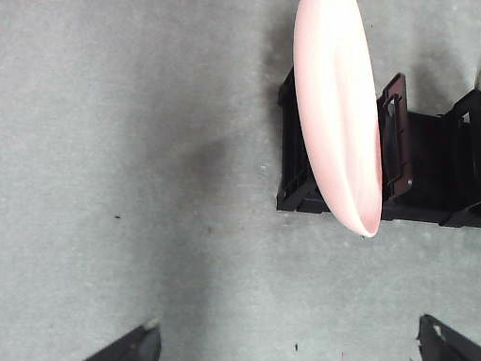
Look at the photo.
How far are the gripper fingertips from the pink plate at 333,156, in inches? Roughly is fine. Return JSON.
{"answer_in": 6}
